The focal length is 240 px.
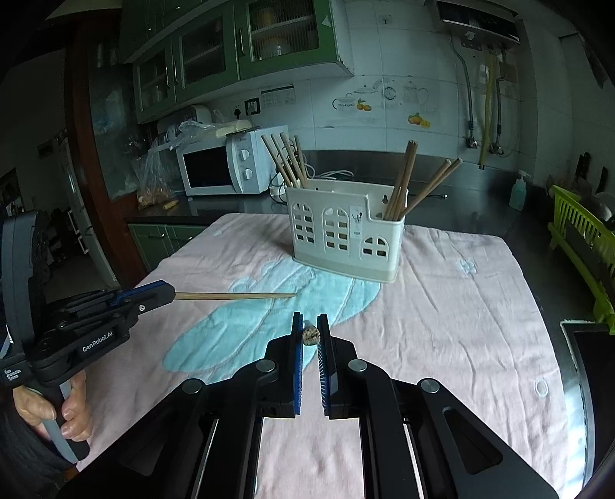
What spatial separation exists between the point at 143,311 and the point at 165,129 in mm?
1349

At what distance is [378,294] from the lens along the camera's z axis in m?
0.351

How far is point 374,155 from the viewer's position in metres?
0.944

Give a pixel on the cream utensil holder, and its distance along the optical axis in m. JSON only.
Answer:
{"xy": [344, 234], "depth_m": 0.359}

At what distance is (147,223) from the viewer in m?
0.933

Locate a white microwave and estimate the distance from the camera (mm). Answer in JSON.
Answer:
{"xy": [231, 167], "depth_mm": 799}

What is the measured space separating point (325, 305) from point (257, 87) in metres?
1.081

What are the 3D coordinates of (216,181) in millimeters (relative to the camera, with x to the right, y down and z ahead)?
(-373, -330, 889)

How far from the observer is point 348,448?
172 mm

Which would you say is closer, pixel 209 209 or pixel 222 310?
pixel 222 310

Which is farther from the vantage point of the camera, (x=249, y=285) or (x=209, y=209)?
(x=209, y=209)

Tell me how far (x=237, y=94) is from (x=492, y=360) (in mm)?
1378

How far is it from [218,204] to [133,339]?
26.07 inches

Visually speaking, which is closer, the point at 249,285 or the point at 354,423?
the point at 354,423

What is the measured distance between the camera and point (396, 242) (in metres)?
0.333

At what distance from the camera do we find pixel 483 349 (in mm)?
231

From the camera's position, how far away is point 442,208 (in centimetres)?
65.9

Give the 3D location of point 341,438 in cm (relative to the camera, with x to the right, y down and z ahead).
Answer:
(3.4, 17.4, 18.3)

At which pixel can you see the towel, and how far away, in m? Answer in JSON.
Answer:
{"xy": [442, 307], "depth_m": 0.307}

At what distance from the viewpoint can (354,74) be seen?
767mm
